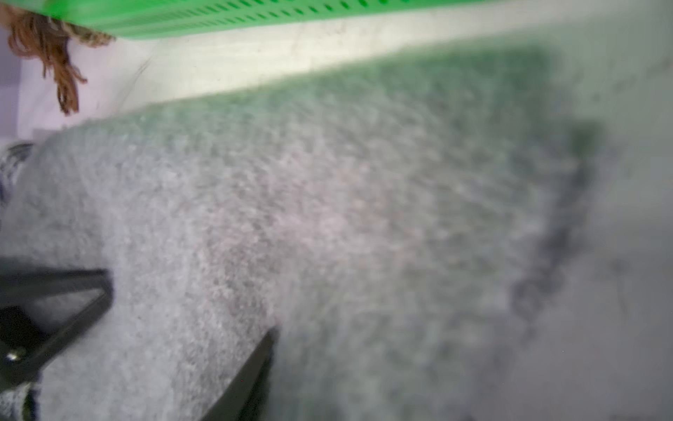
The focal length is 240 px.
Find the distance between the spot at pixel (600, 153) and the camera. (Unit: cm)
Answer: 7.2 centimetres.
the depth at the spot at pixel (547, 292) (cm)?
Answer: 7.3 centimetres.
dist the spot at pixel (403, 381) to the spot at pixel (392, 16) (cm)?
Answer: 12.8 centimetres.
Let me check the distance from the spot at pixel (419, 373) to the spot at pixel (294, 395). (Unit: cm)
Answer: 4.4 centimetres.
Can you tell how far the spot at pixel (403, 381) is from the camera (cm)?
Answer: 6.7 centimetres.
